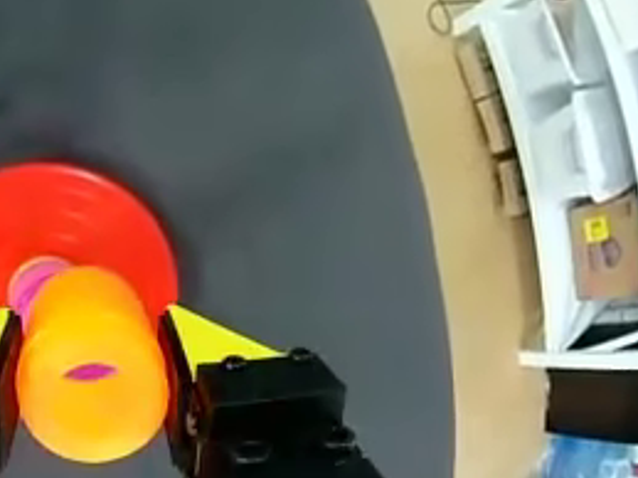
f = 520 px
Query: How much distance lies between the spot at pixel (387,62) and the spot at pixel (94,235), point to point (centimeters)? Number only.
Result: 31
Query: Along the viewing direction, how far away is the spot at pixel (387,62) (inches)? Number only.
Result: 18
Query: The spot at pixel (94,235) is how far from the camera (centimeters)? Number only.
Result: 30
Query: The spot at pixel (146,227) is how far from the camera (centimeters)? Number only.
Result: 32
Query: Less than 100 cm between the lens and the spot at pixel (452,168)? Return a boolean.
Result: False
